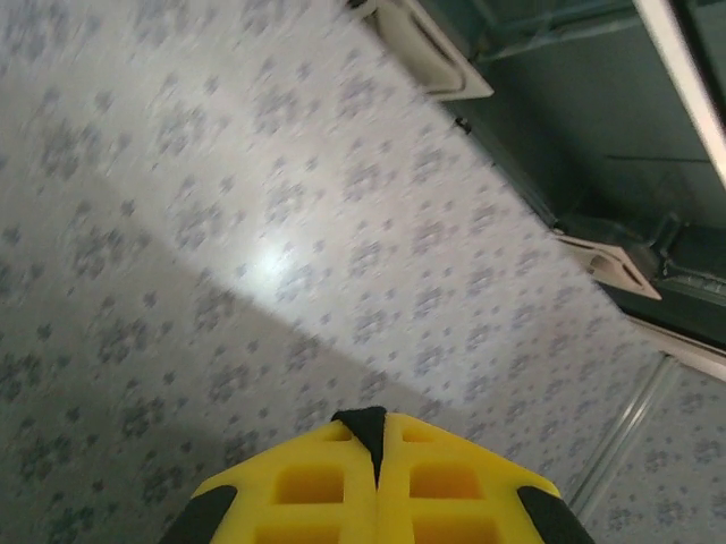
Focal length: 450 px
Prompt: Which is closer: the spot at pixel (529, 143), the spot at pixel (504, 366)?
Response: the spot at pixel (504, 366)

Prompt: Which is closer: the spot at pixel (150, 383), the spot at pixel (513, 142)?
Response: the spot at pixel (150, 383)

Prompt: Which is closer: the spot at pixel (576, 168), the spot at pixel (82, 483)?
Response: the spot at pixel (82, 483)

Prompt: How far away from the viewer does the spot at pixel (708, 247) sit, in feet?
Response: about 11 feet

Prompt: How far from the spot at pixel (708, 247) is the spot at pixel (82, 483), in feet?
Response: about 13 feet

